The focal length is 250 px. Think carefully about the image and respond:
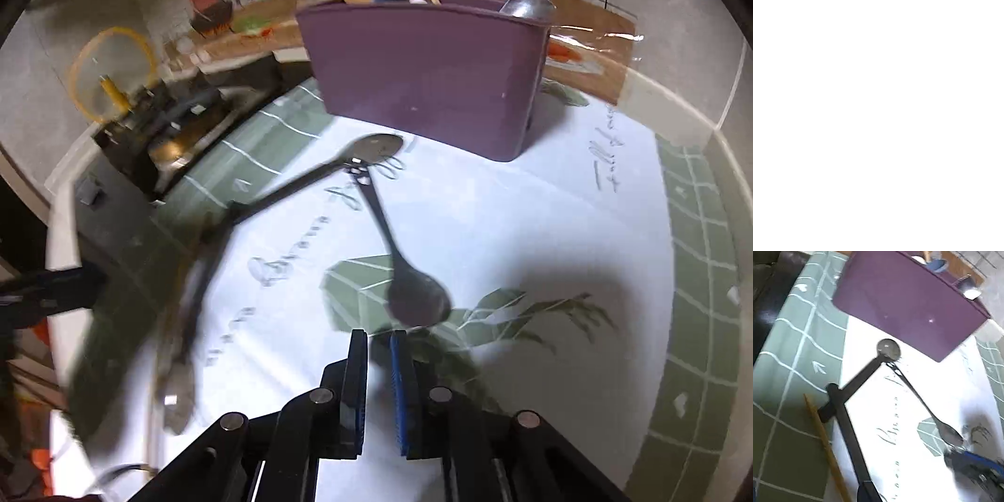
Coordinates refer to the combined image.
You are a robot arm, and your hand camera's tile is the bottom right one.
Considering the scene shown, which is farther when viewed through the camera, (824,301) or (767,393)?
(824,301)

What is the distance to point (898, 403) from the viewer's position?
25.8 cm

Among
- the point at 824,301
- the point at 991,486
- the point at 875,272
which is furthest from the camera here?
the point at 824,301

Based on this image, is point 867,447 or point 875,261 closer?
point 867,447

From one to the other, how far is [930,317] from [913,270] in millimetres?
67

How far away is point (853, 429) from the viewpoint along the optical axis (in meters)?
0.21

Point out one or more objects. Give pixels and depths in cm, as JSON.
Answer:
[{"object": "purple plastic utensil holder", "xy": [905, 298], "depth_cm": 28.3}, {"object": "green-and-white grid-patterned mat", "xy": [788, 358], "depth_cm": 19.5}, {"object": "thin wooden chopstick", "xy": [844, 499], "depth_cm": 16.3}]

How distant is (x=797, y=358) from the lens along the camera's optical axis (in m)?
0.20

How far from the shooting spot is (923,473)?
223 mm

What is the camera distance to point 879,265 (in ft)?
0.83

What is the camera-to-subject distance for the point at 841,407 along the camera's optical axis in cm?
21.2

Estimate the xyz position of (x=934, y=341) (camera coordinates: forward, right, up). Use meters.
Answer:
(0.328, 0.077, 0.048)

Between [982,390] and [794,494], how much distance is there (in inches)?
14.24

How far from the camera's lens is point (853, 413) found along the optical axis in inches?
8.51

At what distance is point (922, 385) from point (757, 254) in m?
0.25

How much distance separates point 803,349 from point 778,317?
3.9 cm

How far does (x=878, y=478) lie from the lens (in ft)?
0.63

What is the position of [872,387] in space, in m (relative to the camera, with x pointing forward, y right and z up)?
(0.250, -0.006, -0.011)
